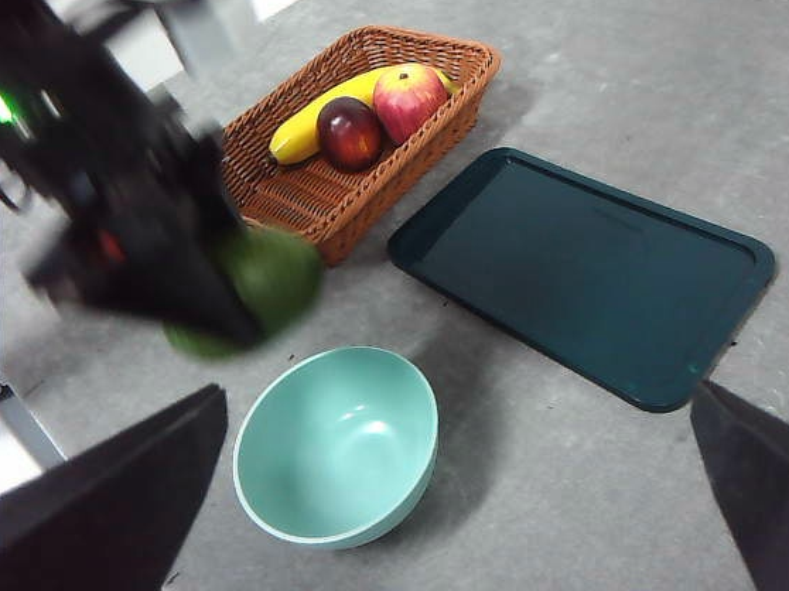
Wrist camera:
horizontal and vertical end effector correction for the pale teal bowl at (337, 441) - 7.9 cm left and 19.1 cm down
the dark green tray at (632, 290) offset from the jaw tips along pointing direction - 31.5 cm
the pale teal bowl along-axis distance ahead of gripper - 23.3 cm
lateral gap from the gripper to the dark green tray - 12.5 cm right
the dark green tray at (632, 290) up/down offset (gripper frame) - 12.2 cm down
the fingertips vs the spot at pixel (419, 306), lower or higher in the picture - lower
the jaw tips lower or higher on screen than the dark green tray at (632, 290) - lower
